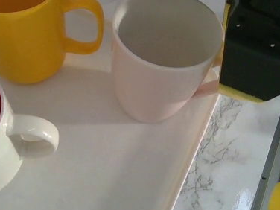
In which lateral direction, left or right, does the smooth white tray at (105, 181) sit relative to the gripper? left
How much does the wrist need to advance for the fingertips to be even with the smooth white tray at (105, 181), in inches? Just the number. 4.6
